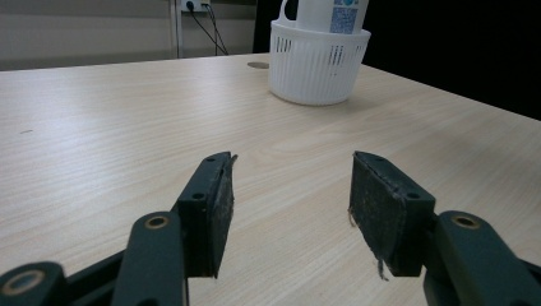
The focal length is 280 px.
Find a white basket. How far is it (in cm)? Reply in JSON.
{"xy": [317, 58], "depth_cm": 34.0}
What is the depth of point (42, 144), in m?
0.239
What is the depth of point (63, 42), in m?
1.247
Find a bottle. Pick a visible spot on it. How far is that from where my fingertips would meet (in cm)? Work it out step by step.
Where the fingertips would meet: pixel (294, 171), depth ≈ 11.4 cm
Bottle: pixel (329, 15), depth ≈ 33.3 cm
Ahead = object depth − fingertip depth = 33.3 − 11.4 = 21.9 cm
Right of the fingertips ≈ 6.2 cm
Down from the fingertips ≈ -17.4 cm
Straight-line distance = √(ahead² + right² + down²) = √(21.9² + 6.2² + (-17.4)²) = 28.6 cm
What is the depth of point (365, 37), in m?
0.354
